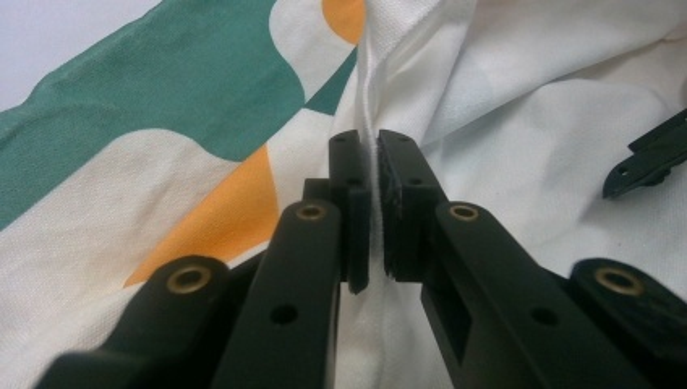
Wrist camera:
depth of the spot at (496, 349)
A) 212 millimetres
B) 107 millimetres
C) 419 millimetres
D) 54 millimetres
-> D
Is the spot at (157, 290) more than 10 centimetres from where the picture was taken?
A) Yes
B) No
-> B
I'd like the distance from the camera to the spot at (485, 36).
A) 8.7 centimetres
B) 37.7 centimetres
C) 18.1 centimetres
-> C
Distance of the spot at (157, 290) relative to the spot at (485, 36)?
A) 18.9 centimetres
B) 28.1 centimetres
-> A
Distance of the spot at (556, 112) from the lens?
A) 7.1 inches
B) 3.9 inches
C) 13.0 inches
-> A
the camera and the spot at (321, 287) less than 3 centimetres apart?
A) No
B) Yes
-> A
